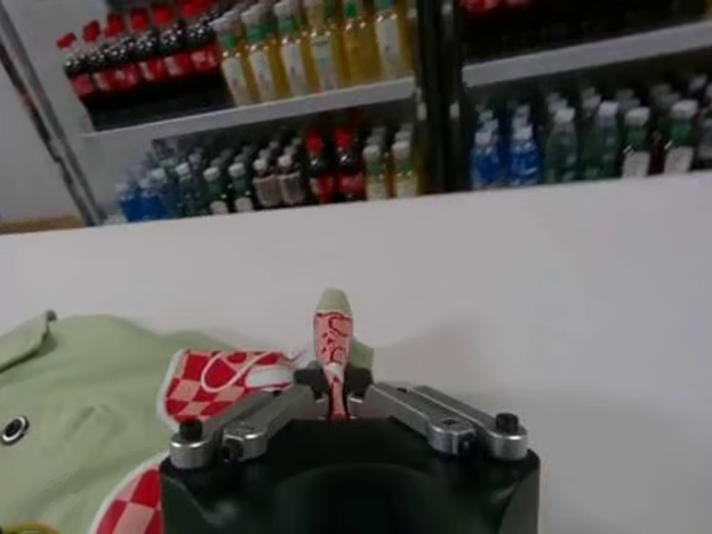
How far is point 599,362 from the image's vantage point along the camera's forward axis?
23.2 cm

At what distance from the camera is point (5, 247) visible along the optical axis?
0.48 metres

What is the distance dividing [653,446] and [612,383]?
1.26 inches

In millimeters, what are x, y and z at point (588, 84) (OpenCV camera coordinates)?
(541, -426, 1167)

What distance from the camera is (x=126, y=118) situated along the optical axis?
1.21 meters

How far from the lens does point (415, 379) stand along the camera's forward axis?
242mm

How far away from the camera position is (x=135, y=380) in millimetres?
277

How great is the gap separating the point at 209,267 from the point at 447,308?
190mm

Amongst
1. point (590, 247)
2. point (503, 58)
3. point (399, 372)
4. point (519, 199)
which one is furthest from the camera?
point (503, 58)

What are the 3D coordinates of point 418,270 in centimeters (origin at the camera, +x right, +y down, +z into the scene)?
(4.0, 0.2, 31.8)

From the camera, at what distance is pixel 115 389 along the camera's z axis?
27.4 centimetres

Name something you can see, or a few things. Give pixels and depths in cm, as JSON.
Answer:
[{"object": "shirt", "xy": [55, 420], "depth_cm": 25.9}]

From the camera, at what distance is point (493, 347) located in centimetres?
25.1

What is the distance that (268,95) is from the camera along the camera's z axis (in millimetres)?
1116

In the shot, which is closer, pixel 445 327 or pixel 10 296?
pixel 445 327

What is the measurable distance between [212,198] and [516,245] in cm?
111.3

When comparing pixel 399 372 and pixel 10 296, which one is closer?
pixel 399 372

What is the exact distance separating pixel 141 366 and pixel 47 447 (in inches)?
2.56
